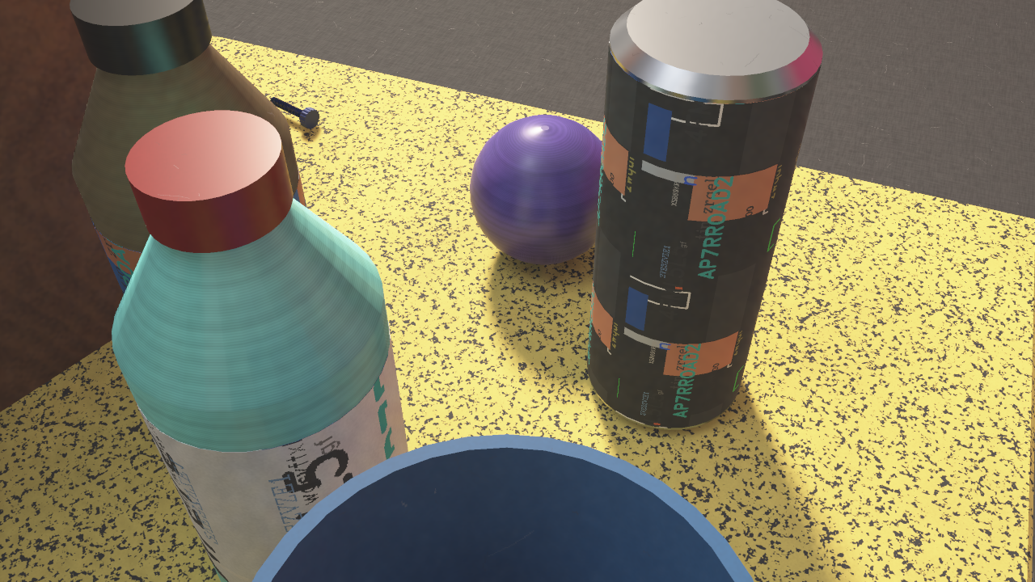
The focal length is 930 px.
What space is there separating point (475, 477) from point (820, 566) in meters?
0.15

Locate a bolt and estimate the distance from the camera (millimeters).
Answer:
(304, 115), 427 millimeters

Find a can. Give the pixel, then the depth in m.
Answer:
[692,198], 0.236 m

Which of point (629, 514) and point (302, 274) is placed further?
point (302, 274)

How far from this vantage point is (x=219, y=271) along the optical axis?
18.5 cm

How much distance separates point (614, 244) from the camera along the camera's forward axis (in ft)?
0.86

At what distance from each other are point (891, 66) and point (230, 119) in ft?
6.20

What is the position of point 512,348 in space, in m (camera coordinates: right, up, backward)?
(-0.002, -0.021, -0.335)

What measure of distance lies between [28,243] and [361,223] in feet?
0.42

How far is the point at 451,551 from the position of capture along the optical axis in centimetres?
18.4

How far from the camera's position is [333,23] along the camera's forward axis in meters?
1.99

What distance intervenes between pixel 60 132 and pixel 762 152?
0.689ft

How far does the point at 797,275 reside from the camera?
361mm

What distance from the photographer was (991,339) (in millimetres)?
336

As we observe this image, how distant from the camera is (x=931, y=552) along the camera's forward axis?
10.85 inches

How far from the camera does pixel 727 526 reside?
0.926 feet

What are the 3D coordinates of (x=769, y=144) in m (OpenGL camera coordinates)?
(0.062, 0.036, -0.227)

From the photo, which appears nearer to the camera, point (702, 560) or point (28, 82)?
point (702, 560)

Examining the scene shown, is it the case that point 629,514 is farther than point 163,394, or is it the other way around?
point 163,394
